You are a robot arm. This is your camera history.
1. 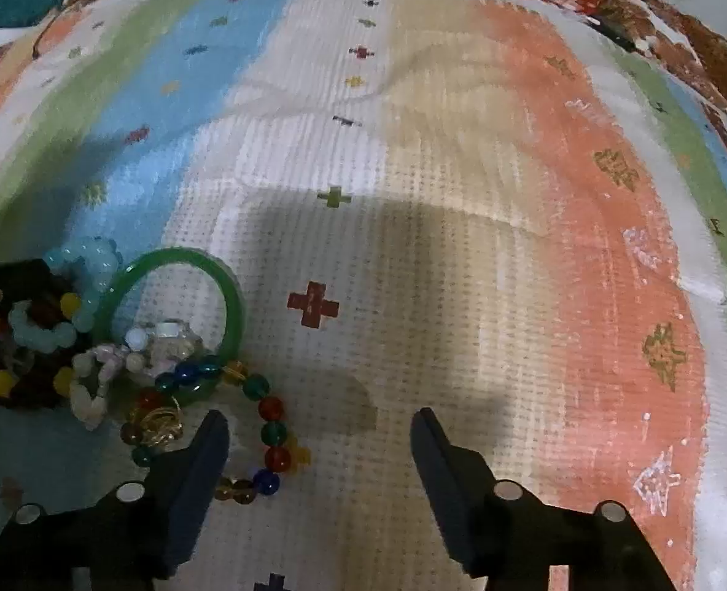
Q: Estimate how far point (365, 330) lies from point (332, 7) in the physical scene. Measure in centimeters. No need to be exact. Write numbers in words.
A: Thirty-four centimetres.
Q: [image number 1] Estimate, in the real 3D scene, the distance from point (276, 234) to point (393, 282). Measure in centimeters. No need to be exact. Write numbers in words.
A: Six centimetres.
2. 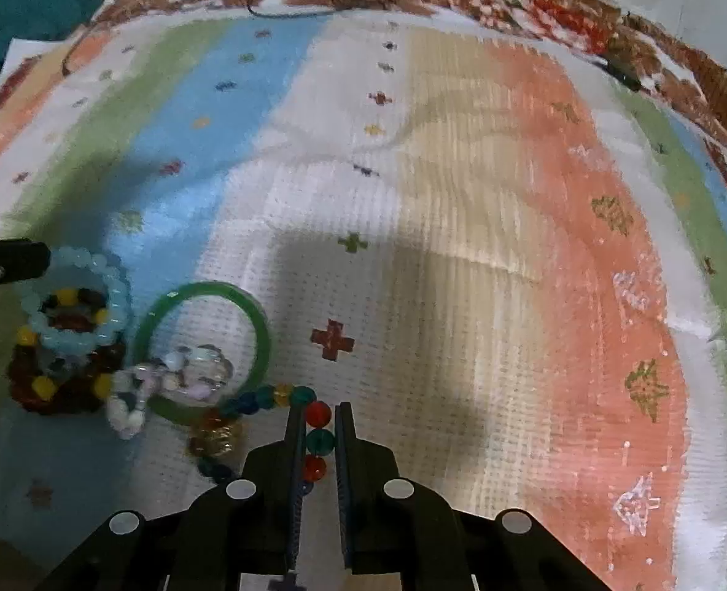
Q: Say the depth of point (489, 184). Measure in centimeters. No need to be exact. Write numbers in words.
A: Twenty-four centimetres.
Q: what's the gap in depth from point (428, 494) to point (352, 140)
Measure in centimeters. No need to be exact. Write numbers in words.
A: Eighteen centimetres.
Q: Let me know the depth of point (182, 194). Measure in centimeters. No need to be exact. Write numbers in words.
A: Twenty-two centimetres.
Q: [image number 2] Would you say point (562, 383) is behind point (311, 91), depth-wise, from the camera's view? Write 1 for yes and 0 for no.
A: 0
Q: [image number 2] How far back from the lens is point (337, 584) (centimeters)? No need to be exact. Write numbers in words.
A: Twelve centimetres.
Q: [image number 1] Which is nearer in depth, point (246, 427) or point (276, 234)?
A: Point (246, 427).
